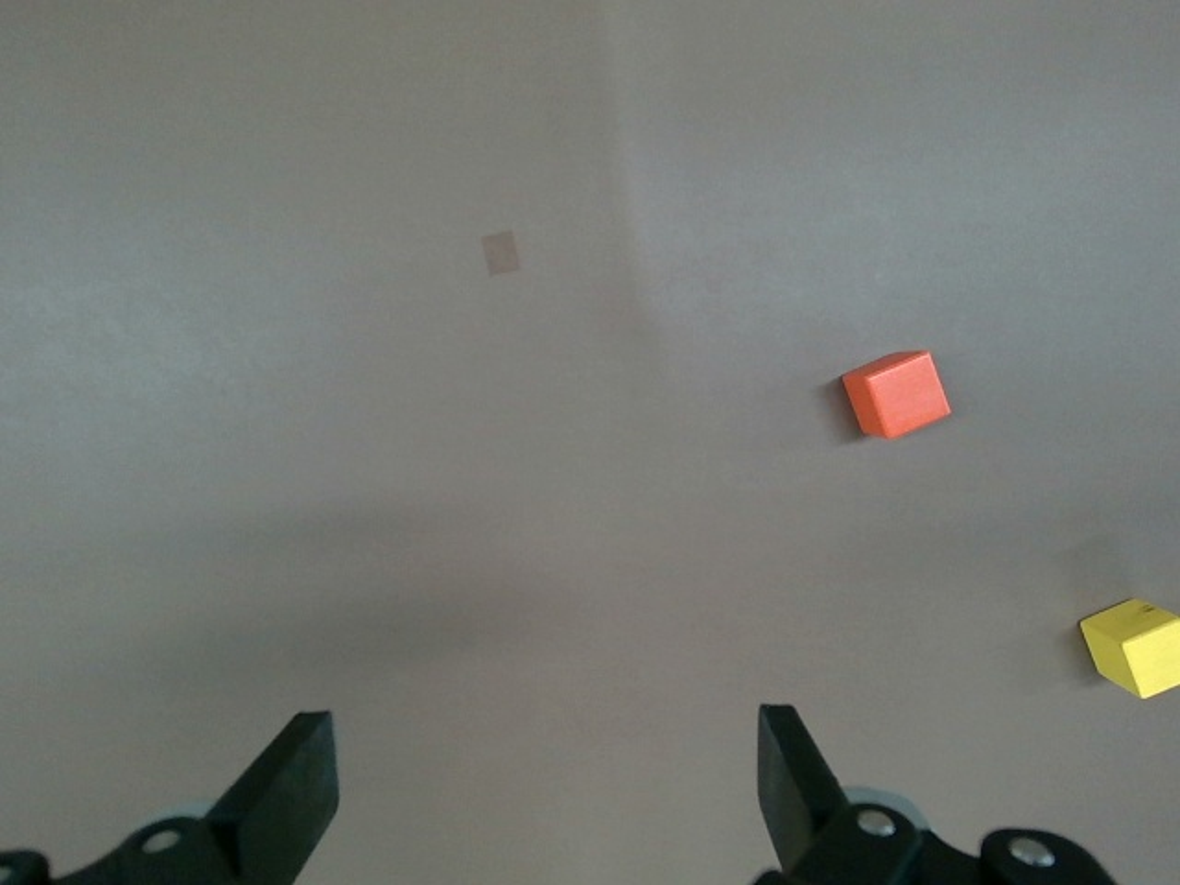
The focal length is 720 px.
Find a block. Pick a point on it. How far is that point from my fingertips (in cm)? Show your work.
Where the fingertips would meet: pixel (550, 720), depth ~ 16.4 cm
Block: pixel (895, 391), depth ~ 50.1 cm
Forward = object depth - fingertip depth = 50.1 - 16.4 = 33.7 cm
Right of the fingertips ~ 22.1 cm
Down from the fingertips ~ -10.4 cm
Straight-line distance = sqrt(forward**2 + right**2 + down**2) = sqrt(33.7**2 + 22.1**2 + (-10.4)**2) = 41.6 cm
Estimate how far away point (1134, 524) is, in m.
0.564
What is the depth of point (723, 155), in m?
0.526
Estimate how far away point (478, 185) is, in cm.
52.4
